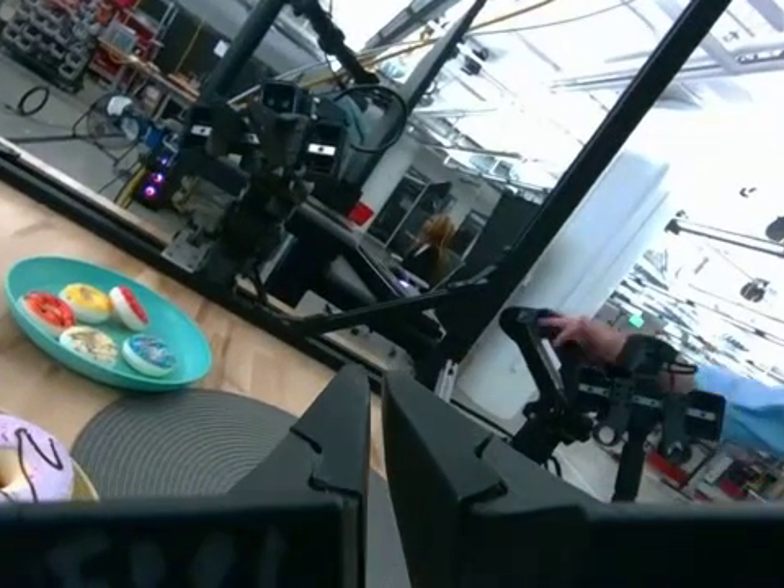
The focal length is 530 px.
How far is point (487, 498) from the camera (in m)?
0.059
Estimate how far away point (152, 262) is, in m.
0.671
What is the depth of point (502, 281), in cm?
78.1
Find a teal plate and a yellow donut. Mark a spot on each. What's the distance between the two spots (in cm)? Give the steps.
Teal plate: at (43, 275), depth ≈ 46.6 cm
Yellow donut: at (90, 302), depth ≈ 47.0 cm
Difference across the image ≈ 4.7 cm
Depth difference = 47.0 - 46.6 = 0.4 cm
Total distance = √(difference across the image² + depth difference²) = √(4.7² + 0.4²) = 4.7 cm
